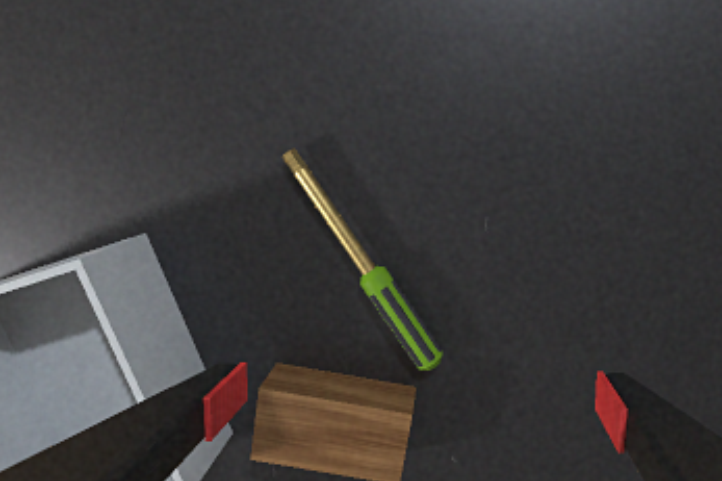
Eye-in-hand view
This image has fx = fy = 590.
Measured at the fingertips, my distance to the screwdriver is twelve centimetres.
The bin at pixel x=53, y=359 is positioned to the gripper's left.
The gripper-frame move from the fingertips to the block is five centimetres left, six centimetres down and eleven centimetres forward.
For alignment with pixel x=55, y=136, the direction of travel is left.
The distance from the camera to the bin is thirty centimetres.
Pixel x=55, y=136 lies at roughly twenty-eight centimetres from the camera.
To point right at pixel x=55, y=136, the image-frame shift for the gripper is up.
